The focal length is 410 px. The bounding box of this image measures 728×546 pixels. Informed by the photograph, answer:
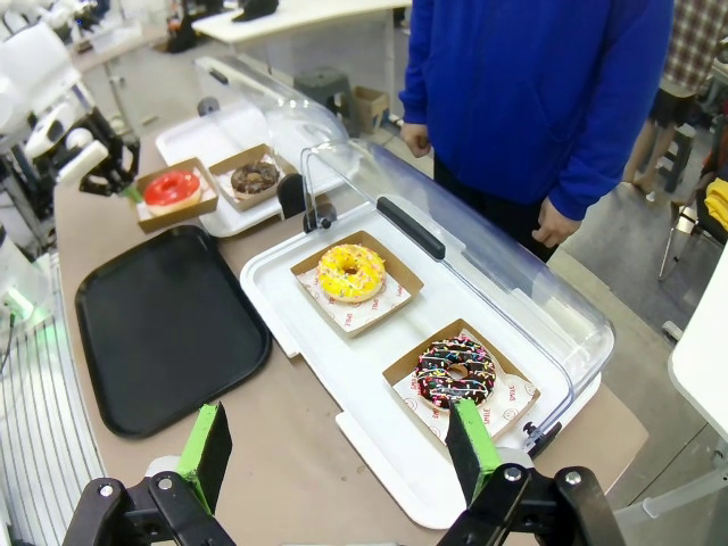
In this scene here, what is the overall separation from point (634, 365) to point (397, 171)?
143.7cm

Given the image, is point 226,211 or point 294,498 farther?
point 226,211

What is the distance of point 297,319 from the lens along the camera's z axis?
1.802 ft

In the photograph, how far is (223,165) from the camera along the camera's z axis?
2.525 ft

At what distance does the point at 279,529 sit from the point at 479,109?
2.103 ft

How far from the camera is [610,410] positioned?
44.7cm

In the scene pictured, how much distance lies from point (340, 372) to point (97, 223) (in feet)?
1.995

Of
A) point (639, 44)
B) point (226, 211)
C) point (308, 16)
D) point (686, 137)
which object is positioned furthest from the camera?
point (686, 137)

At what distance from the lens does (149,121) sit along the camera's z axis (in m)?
2.679

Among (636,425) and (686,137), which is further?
(686,137)

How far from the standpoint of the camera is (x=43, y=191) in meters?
2.052

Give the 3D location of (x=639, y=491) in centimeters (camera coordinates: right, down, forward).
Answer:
(93.1, 71.4, 104.2)

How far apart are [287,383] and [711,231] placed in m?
1.827

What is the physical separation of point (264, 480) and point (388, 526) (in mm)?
145

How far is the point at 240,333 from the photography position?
21.32 inches

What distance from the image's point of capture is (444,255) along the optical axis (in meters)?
0.357

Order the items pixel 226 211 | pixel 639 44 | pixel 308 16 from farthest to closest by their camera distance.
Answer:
pixel 308 16 → pixel 226 211 → pixel 639 44

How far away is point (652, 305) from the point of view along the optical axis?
5.097 ft

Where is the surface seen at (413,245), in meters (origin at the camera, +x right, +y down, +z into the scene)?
(0.075, -0.055, 0.630)

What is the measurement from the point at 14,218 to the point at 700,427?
12.219 feet

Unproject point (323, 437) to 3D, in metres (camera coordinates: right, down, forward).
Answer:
(-0.047, 0.179, 0.449)

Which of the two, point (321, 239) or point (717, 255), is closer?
point (321, 239)

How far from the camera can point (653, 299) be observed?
5.165 ft
